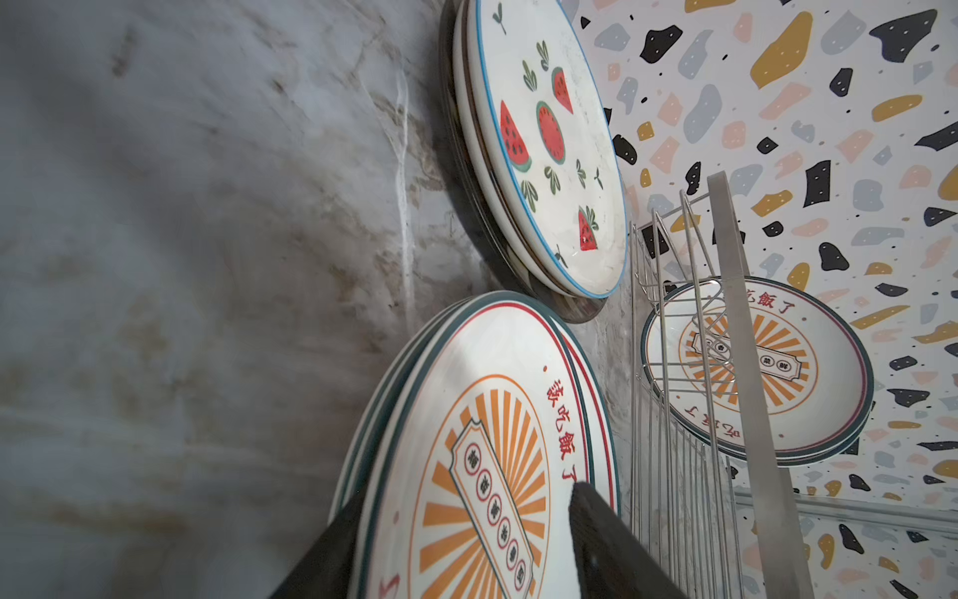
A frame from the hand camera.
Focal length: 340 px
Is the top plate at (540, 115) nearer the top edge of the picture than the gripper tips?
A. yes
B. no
A.
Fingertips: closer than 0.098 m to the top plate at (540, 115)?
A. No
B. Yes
A.
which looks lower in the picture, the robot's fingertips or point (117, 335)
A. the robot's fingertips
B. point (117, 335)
A.
